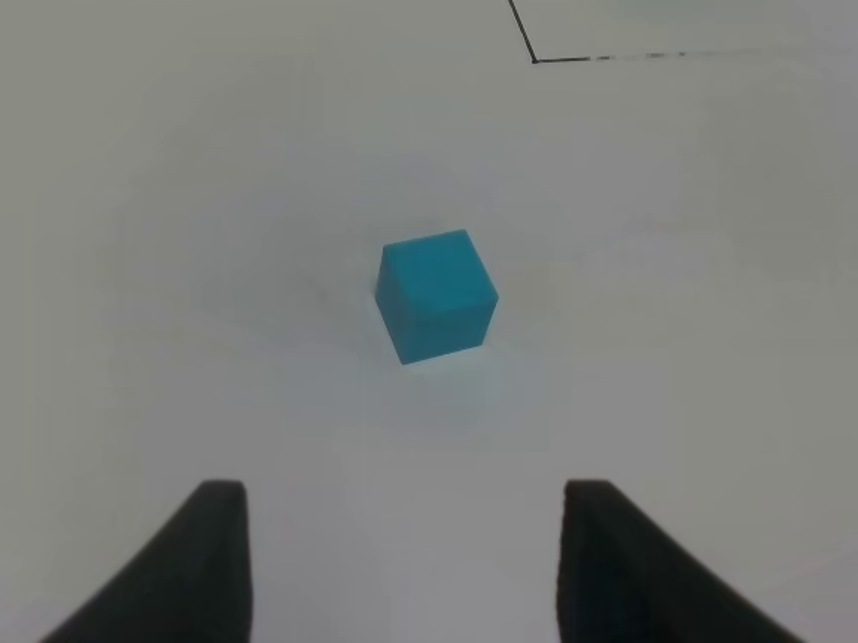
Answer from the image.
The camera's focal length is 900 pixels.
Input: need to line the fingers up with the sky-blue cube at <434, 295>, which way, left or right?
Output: right
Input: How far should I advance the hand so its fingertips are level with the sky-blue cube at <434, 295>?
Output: 24.5 cm
